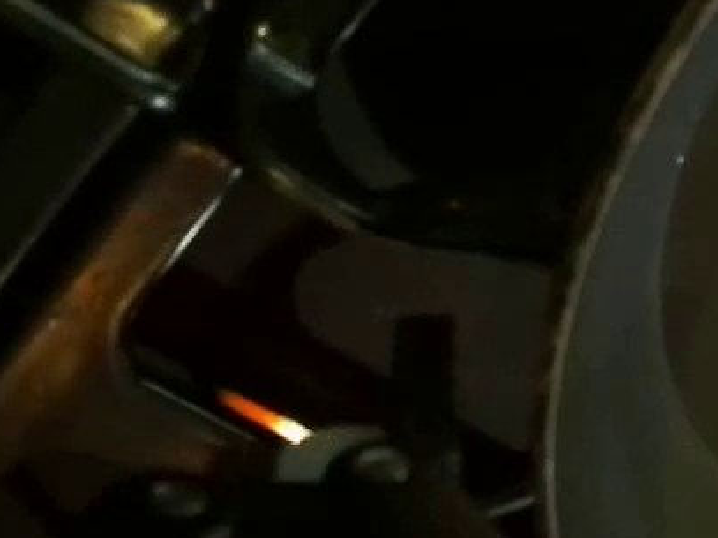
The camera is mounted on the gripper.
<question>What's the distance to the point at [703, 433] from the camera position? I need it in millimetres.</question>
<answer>212 millimetres, roughly.</answer>
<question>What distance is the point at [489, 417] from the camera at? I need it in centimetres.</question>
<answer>It's about 24.7 centimetres away.</answer>
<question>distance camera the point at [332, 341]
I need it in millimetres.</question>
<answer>Approximately 234 millimetres.</answer>
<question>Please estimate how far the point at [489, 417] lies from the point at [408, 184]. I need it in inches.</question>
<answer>The distance is about 2.4 inches.</answer>
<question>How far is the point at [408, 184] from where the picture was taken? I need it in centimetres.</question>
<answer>The camera is 20.8 centimetres from the point at [408, 184].</answer>
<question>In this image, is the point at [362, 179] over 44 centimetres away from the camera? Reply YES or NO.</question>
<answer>NO</answer>
